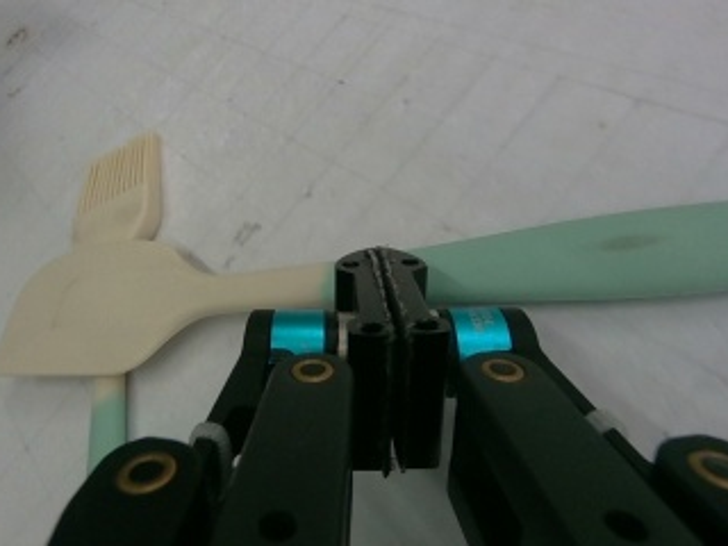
Input: The cream-bristled brush seen at 119,194 vs the spatula seen at 185,301: is the first one nearer the camera?
A. Yes
B. No
Output: B
Input: Pixel 526,144 vs pixel 321,335: is the first one nearer the camera?
A. No
B. Yes
Output: A
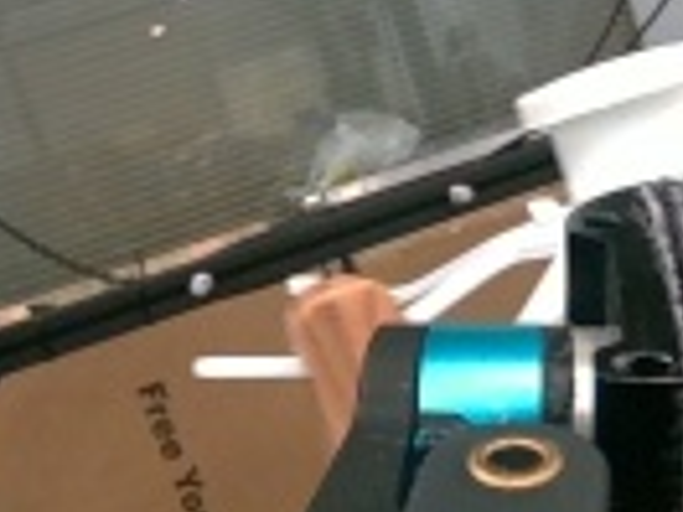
Input: The hook crown seen at 623,116 vs pixel 457,204: is the first one nearer the camera?
A. Yes
B. No
Output: A
Input: Pixel 54,478 vs pixel 106,54: is the first one nearer the camera?
A. Yes
B. No
Output: A
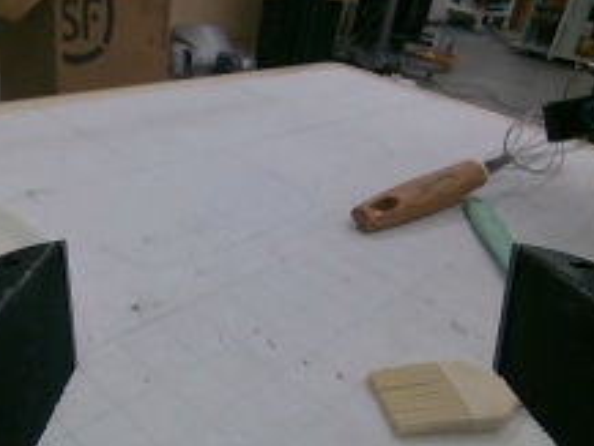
Input: Pixel 411,214 vs the pastry brush seen at 442,398: is the first one nearer the camera?
A. Yes
B. No
Output: B
Input: Pixel 39,326 vs pixel 540,15: is the first one nearer the camera?
A. No
B. Yes
Output: B
